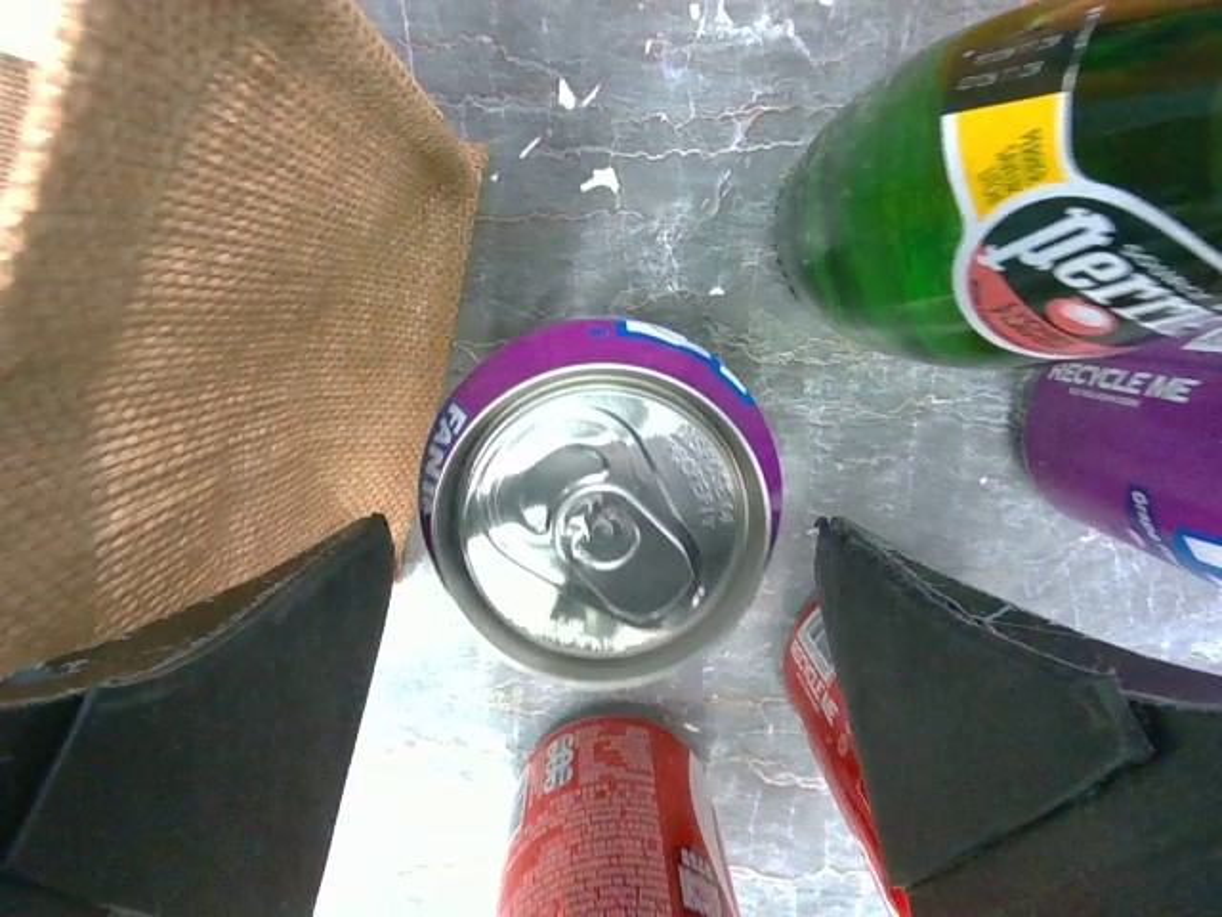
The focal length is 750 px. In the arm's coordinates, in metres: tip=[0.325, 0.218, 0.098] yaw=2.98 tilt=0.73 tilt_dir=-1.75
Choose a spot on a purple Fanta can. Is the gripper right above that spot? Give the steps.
Purple Fanta can: at (600, 469)
Spot straight below the gripper: (601, 545)
Gap right in the image ≈ 0.000 m
Gap up in the image ≈ 0.016 m
Image right, in the arm's axes = (cos(yaw), sin(yaw)) = (cos(2.98), sin(2.98)) = (-0.987, 0.161)
Image up, in the arm's axes = (-sin(yaw), cos(yaw)) = (-0.161, -0.987)
Move = gap right × image right + gap up × image up = 0.000 × (-0.987, 0.161) + 0.016 × (-0.161, -0.987) = (-0.003, -0.016) m
New position = tip + move = (0.325, 0.218) + (-0.003, -0.016) = (0.322, 0.202) m
Length of the move = √((-0.003)² + (-0.016)²) = 0.016 m
Lined up (within 0.02 m)? 0.016 < 0.02, so yes
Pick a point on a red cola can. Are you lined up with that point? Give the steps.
Red cola can: at (613, 835)
Spot straight below the gripper: (601, 545)
Gap right in the image ≈ 0.003 m
Gap up in the image ≈ -0.082 m
Image right, in the arm's axes = (cos(yaw), sin(yaw)) = (cos(2.98), sin(2.98)) = (-0.987, 0.161)
Image up, in the arm's axes = (-sin(yaw), cos(yaw)) = (-0.161, -0.987)
Move = gap right × image right + gap up × image up = 0.003 × (-0.987, 0.161) + (-0.082) × (-0.161, -0.987) = (0.010, 0.081) m
New position = tip + move = (0.325, 0.218) + (0.010, 0.081) = (0.335, 0.299) m
Length of the move = √(0.010² + 0.081²) = 0.082 m
Lined up (within 0.02 m)? 0.082 ≥ 0.02, so no
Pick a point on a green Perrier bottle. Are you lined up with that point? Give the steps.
Green Perrier bottle: at (1012, 205)
Spot straight below the gripper: (601, 545)
Gap right in the image ≈ 0.059 m
Gap up in the image ≈ 0.060 m
Image right, in the arm's axes = (cos(yaw), sin(yaw)) = (cos(2.98), sin(2.98)) = (-0.987, 0.161)
Image up, in the arm's axes = (-sin(yaw), cos(yaw)) = (-0.161, -0.987)
Move = gap right × image right + gap up × image up = 0.059 × (-0.987, 0.161) + 0.060 × (-0.161, -0.987) = (-0.068, -0.050) m
New position = tip + move = (0.325, 0.218) + (-0.068, -0.050) = (0.257, 0.168) m
Length of the move = √((-0.068)² + (-0.050)²) = 0.084 m
Lined up (within 0.02 m)? 0.084 ≥ 0.02, so no
